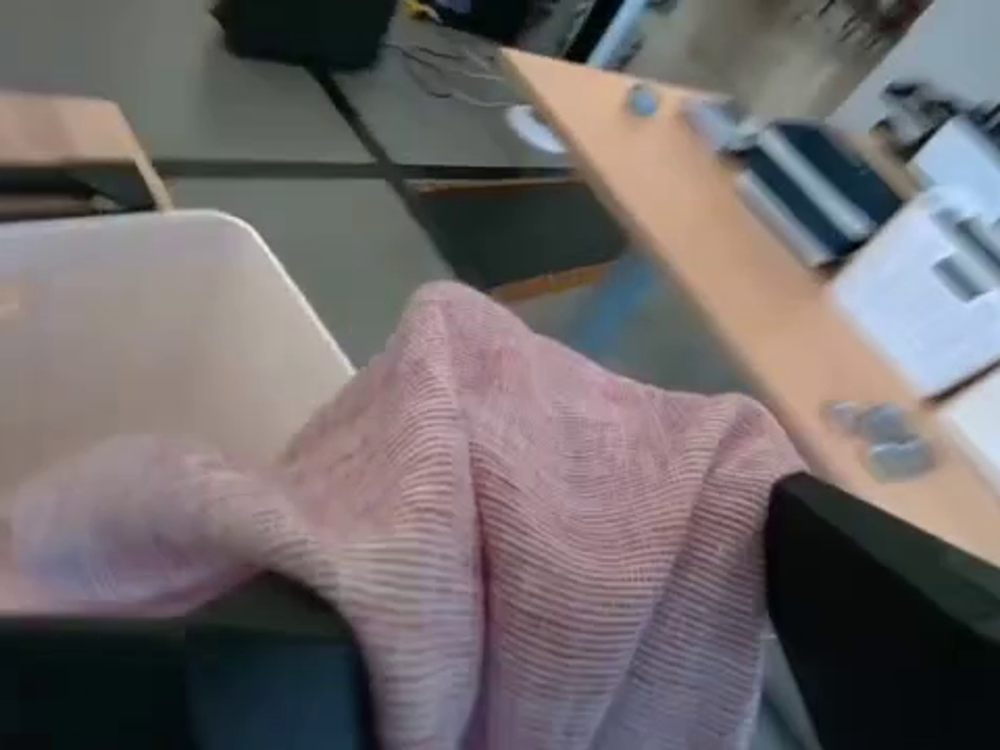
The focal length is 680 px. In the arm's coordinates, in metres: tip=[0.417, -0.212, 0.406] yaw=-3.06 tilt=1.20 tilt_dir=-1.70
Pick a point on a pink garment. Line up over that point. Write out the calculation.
Pink garment: at (555, 563)
Going straight down, the gripper lands at: (618, 492)
Gap right in the picture ≈ -0.015 m
Gap up in the picture ≈ -0.020 m
Picture right, in the arm's axes = (cos(yaw), sin(yaw)) = (cos(-3.06), sin(-3.06)) = (-0.997, -0.082)
Picture up, in the arm's axes = (-sin(yaw), cos(yaw)) = (0.082, -0.997)
Move = gap right * picture right + gap up * picture up = -0.015 * (-0.997, -0.082) + (-0.020) * (0.082, -0.997) = (0.013, 0.021) m
Target = tip + move = (0.417, -0.212) + (0.013, 0.021) = (0.430, -0.191) m
Length of the move = sqrt(0.013^2 + 0.021^2) = 0.025 m
Lined up to begin with (within 0.02 m)? 0.025 >= 0.02, so no
